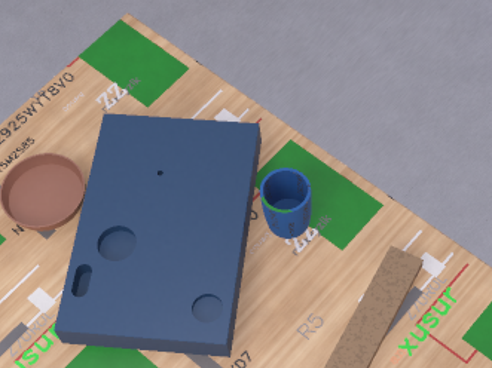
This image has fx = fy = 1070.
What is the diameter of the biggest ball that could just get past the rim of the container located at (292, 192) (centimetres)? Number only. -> 3.9
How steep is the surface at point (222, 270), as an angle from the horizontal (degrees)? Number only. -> 0
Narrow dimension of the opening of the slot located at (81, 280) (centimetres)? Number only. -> 1.4
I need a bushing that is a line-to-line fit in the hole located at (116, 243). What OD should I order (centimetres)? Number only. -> 3.5
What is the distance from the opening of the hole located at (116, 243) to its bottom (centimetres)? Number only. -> 1.0
